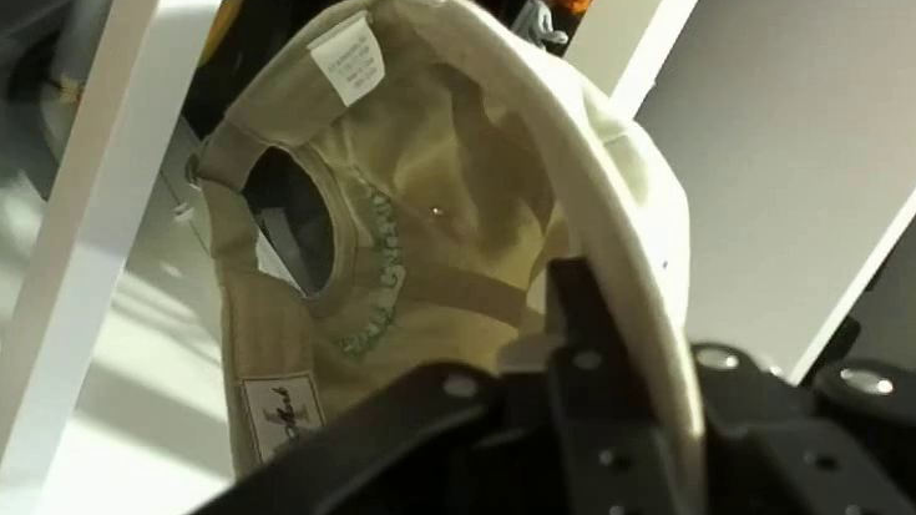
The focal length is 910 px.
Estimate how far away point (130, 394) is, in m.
0.479
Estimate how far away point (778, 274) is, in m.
0.581
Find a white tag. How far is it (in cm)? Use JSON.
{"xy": [348, 57], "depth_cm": 19.2}
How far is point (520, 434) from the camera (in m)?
0.122
